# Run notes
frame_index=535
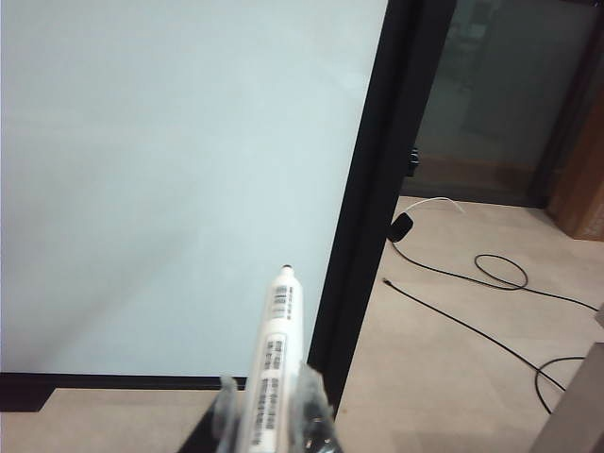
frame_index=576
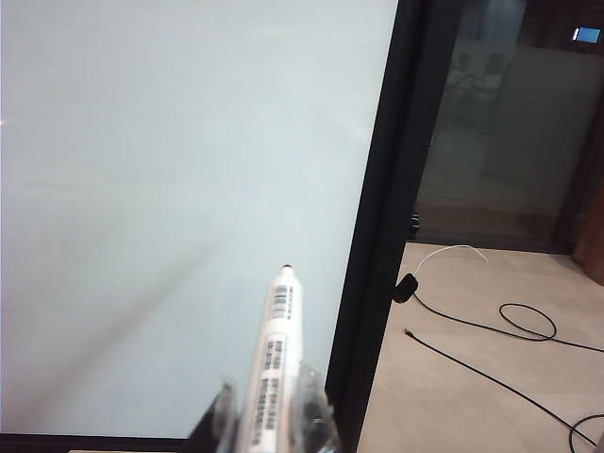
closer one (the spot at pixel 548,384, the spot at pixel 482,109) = spot at pixel 548,384
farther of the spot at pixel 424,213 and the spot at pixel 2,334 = spot at pixel 424,213
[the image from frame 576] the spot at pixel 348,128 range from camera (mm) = 288
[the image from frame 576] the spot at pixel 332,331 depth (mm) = 351
